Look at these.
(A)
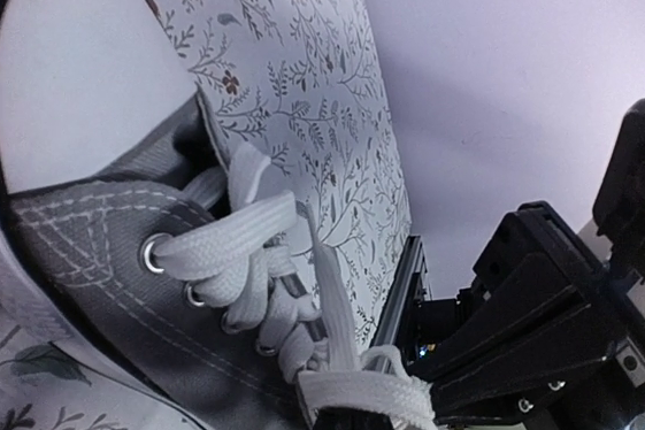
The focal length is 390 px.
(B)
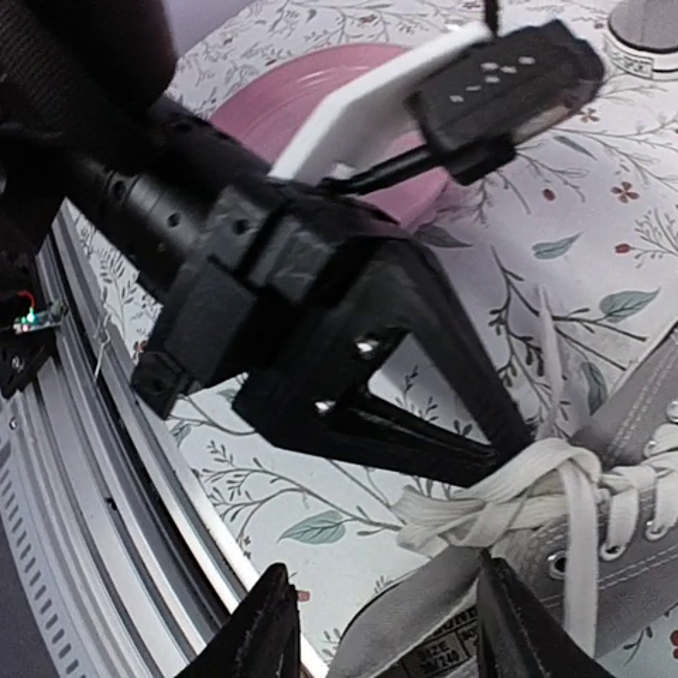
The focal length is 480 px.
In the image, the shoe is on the right.
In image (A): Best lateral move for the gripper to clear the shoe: right.
